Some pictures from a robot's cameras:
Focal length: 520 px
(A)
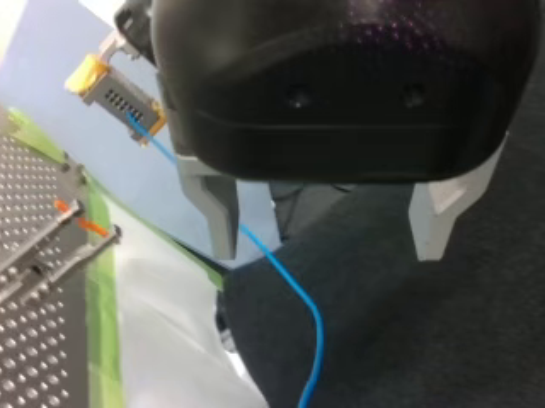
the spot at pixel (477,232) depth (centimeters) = 76
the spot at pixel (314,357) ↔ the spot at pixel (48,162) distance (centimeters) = 47
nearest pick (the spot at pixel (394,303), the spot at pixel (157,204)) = spot at pixel (394,303)
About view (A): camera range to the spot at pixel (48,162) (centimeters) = 67
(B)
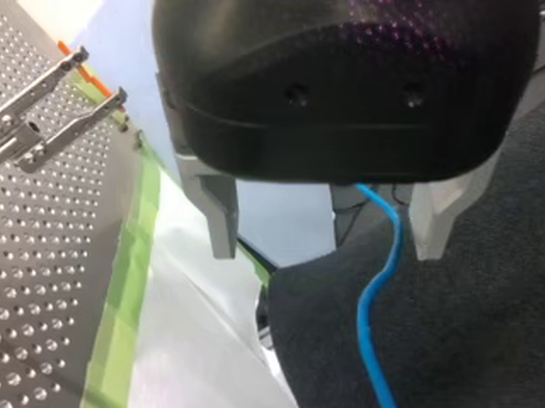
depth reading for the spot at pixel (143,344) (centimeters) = 46
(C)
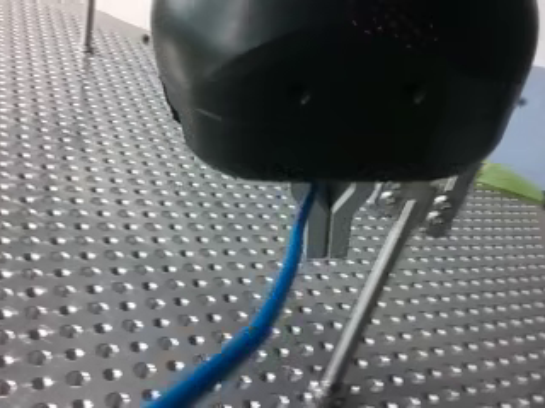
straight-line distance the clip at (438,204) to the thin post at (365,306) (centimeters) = 6
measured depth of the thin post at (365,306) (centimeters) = 23
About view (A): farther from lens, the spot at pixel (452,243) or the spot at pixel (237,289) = spot at pixel (237,289)
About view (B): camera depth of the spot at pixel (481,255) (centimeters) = 70
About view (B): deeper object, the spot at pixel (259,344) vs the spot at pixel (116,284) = spot at pixel (259,344)
